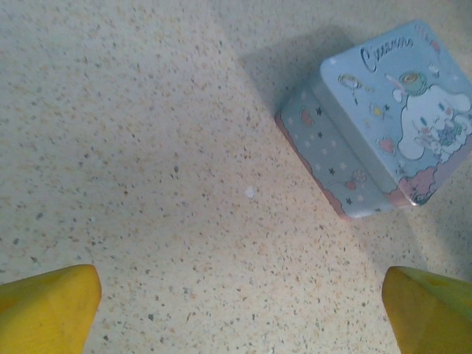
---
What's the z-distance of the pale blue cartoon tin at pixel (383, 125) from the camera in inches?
8.5

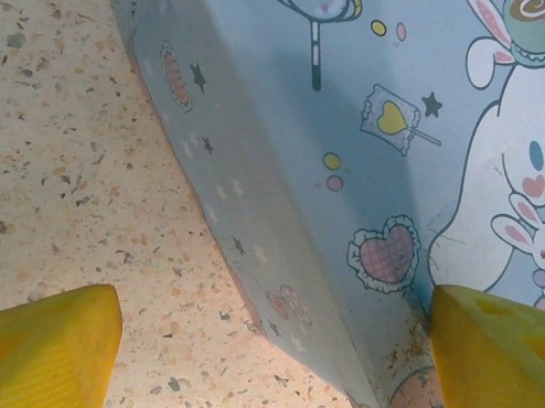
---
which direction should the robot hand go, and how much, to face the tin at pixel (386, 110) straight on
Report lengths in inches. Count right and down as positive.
(0.9, -1.6)

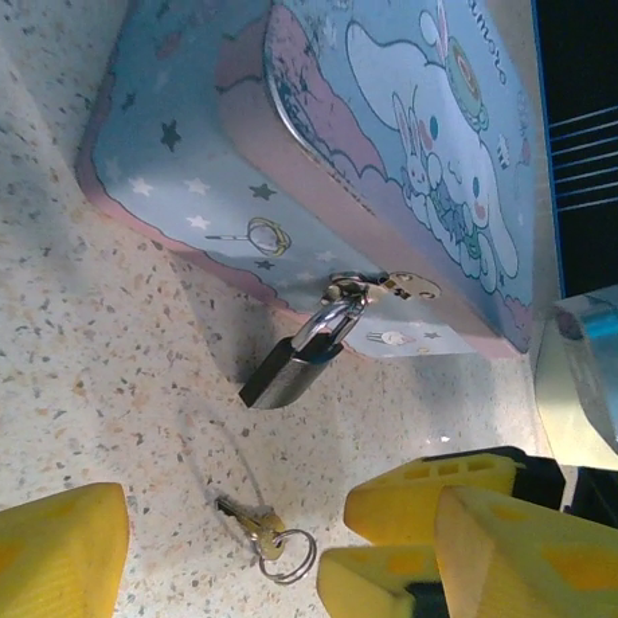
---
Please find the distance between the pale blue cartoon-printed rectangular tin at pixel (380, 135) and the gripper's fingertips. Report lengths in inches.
3.7

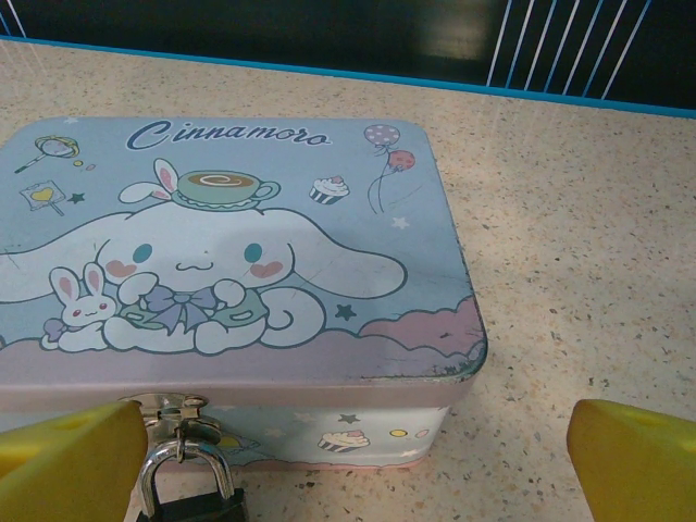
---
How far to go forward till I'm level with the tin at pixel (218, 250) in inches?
2.1

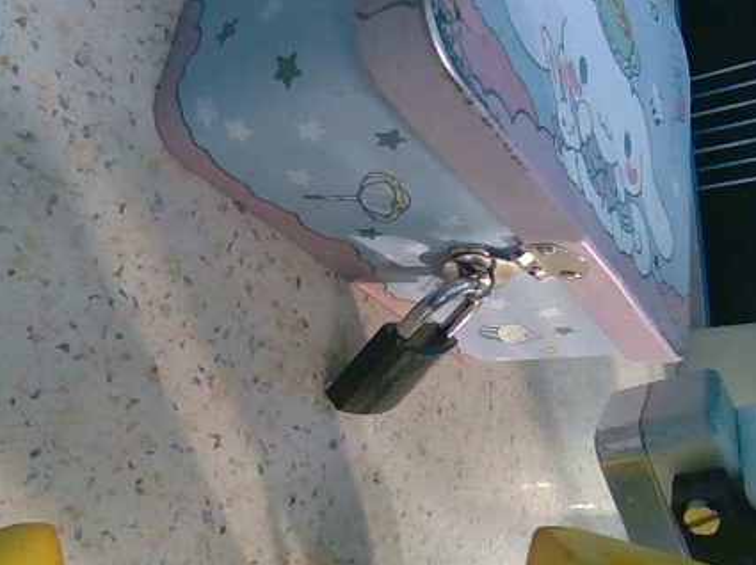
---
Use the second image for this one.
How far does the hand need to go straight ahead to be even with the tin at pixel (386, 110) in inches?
0.6

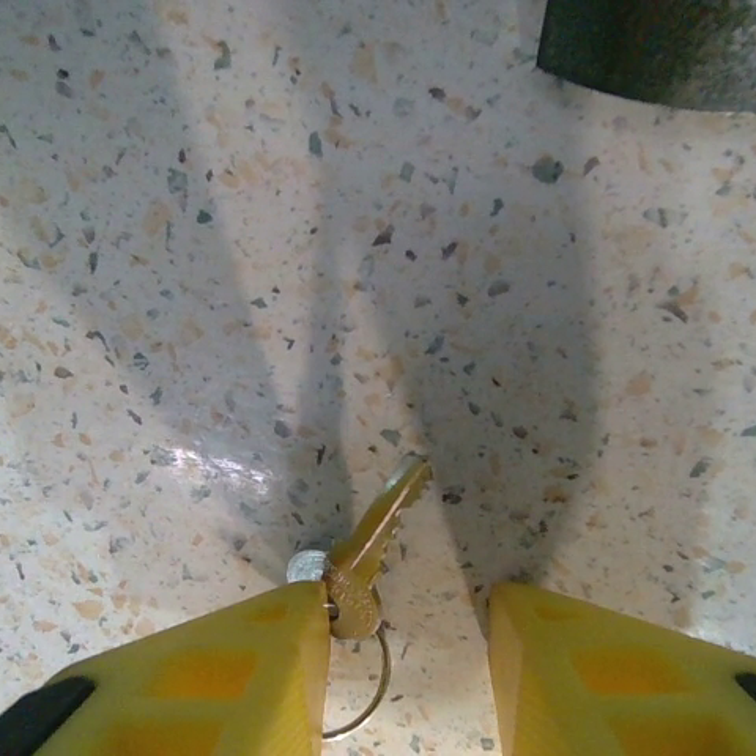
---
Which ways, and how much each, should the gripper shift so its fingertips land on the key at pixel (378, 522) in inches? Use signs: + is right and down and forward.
(-0.2, -0.5, 0.2)

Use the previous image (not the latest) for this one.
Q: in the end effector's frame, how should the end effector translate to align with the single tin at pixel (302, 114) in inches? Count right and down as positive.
(0.1, -1.7)

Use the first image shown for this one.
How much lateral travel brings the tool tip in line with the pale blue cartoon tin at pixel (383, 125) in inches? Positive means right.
4.2

